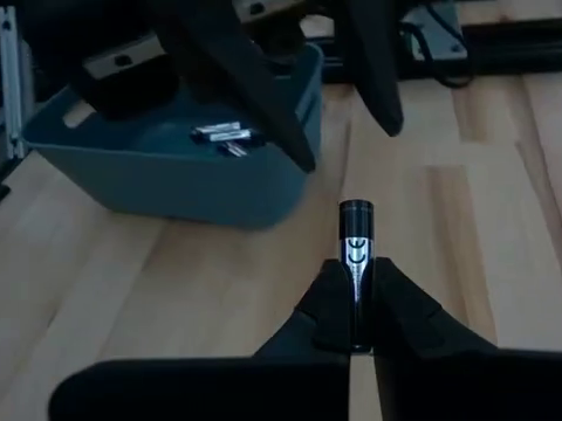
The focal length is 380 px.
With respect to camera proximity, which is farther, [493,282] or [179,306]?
[179,306]

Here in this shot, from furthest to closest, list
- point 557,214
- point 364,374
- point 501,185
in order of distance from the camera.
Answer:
point 501,185
point 557,214
point 364,374

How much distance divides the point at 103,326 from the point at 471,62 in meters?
0.38

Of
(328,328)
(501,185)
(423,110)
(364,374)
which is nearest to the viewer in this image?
(328,328)

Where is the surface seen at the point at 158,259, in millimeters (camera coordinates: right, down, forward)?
(-87, 35, 283)

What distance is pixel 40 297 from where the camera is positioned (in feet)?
0.93

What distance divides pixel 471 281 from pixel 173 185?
0.642 feet

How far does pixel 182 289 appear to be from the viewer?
261 mm

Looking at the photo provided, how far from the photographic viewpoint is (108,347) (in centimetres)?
24.3

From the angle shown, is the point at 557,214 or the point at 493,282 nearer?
the point at 493,282

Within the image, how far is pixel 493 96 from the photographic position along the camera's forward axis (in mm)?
332

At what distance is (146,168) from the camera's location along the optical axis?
0.25 metres

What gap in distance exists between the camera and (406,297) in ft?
0.26

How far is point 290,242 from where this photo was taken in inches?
10.56

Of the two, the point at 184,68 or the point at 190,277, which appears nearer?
the point at 184,68

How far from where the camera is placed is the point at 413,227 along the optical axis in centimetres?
25.5

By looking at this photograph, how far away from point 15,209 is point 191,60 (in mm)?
290

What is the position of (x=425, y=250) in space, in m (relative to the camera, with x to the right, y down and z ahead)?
(0.094, 0.026, 0.240)

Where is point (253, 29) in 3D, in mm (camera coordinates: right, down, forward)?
(-12, -83, 177)

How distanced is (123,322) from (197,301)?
0.05 metres

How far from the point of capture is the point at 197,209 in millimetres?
276

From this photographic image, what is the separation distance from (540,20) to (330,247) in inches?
13.47

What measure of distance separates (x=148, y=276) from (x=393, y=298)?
0.23m
